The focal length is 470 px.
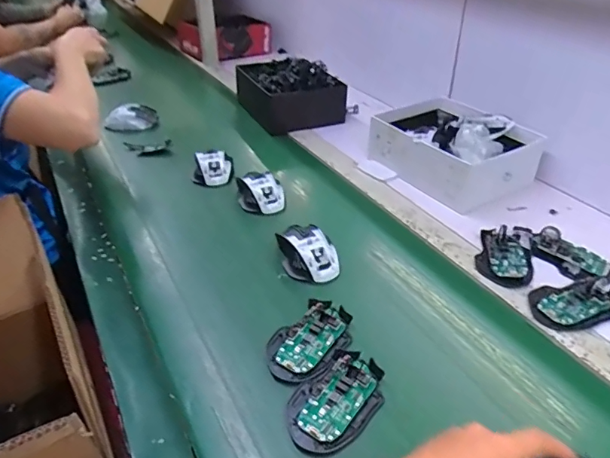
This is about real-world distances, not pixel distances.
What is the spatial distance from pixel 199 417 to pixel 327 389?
0.13 meters

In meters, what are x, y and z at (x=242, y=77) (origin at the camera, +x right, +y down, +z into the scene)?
(-0.144, -0.351, 1.097)

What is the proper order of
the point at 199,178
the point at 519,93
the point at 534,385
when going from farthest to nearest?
1. the point at 519,93
2. the point at 199,178
3. the point at 534,385

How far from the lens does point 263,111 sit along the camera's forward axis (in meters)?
0.99

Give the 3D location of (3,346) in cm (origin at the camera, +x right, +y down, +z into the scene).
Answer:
(-46.0, 18.0, 72.2)

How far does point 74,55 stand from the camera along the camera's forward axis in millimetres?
742

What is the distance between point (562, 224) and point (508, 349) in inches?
11.91

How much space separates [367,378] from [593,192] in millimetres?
586

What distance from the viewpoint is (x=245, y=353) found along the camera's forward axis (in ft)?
1.72

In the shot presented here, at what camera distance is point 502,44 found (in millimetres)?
868

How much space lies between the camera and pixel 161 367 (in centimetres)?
50.6

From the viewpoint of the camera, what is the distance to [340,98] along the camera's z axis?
1.02m

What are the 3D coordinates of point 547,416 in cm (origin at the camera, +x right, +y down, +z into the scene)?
(23.7, 18.4, 46.3)

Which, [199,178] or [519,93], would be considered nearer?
[199,178]

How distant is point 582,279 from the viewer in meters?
0.60

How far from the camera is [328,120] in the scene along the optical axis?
3.391 feet

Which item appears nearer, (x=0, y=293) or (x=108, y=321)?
(x=108, y=321)

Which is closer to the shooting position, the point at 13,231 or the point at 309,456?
the point at 309,456

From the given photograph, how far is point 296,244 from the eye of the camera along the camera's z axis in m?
0.63

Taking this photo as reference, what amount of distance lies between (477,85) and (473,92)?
0.62 inches

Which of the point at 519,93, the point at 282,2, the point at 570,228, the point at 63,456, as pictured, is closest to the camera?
the point at 63,456

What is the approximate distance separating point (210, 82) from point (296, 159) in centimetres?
49.2

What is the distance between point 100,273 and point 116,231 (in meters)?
0.10
